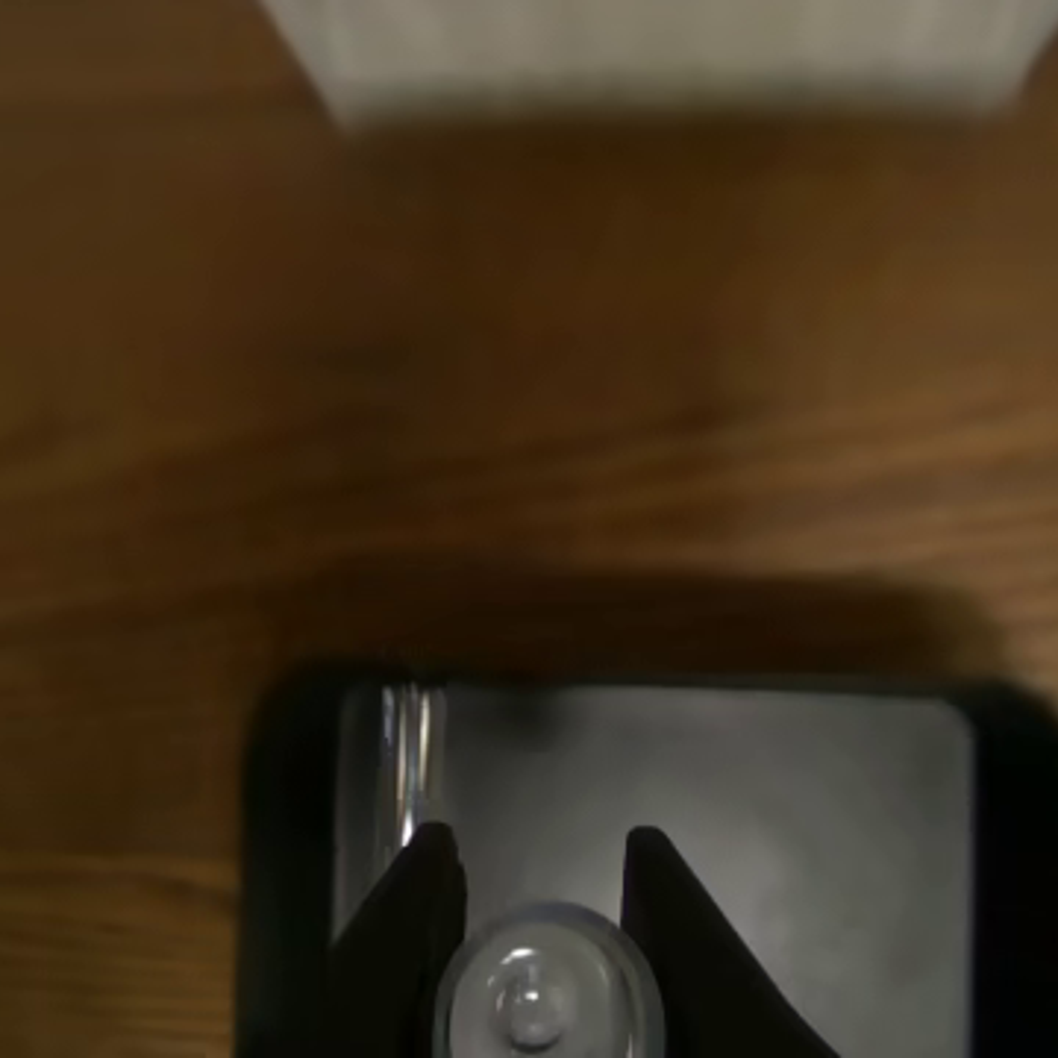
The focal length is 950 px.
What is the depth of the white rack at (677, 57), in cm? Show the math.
True size ≈ 18.2 cm
Edge pixels: (301, 64), (1033, 64)
Size in the image = 1033 - 301 = 732 px
Distance = focal length × true size / size in the image = 950 × 18.2 / 732 = 23.6 cm
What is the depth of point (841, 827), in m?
0.242
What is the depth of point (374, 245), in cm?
26.4
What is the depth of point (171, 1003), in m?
0.257
